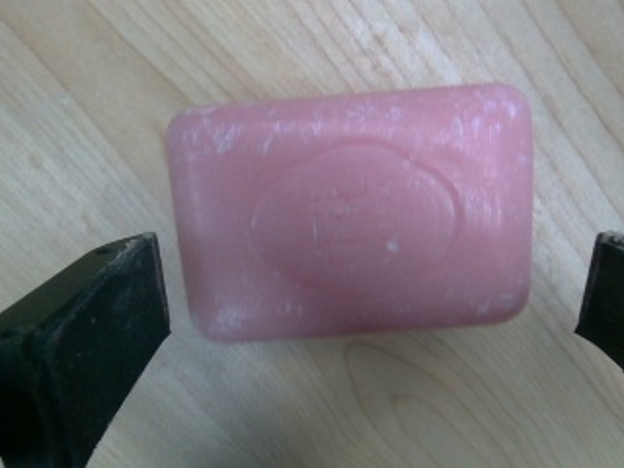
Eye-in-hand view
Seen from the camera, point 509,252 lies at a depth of 3.2 inches.
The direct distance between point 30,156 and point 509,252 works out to 5.0 inches.
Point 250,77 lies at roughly 4.4 inches from the camera.
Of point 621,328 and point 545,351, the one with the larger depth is point 545,351.
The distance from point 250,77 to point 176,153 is 1.4 inches.
